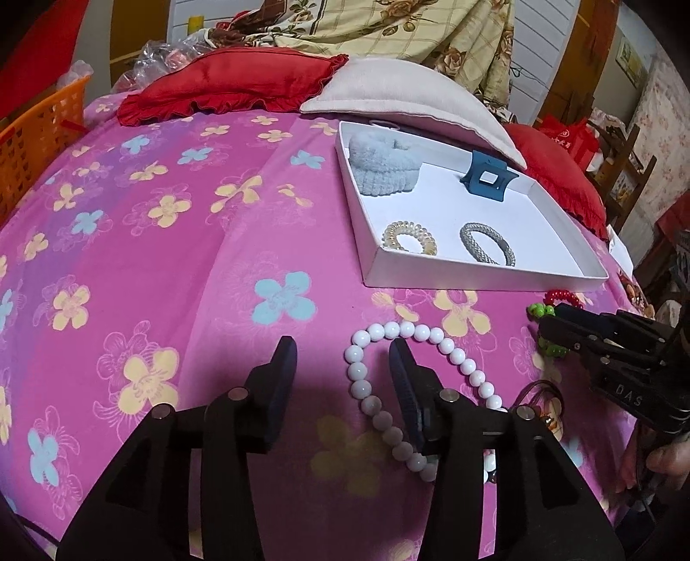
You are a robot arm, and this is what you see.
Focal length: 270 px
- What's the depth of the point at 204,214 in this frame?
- Close to 177 millimeters.
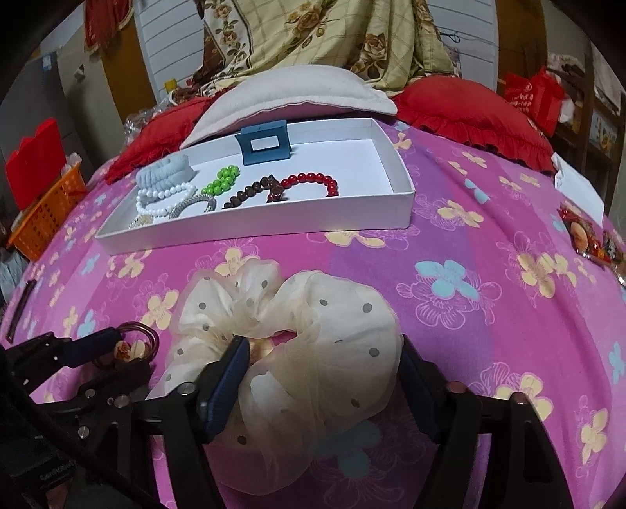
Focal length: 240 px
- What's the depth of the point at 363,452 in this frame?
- Close to 91 millimeters.
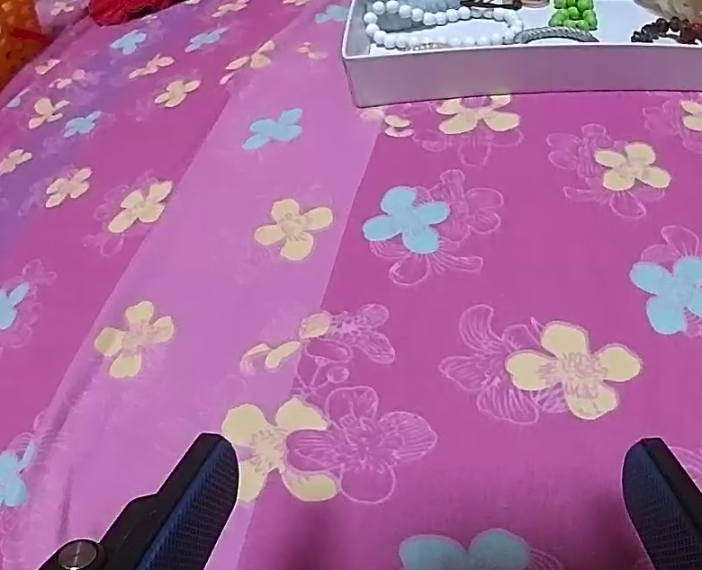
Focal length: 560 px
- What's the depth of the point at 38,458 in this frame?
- Close to 206 millimeters.
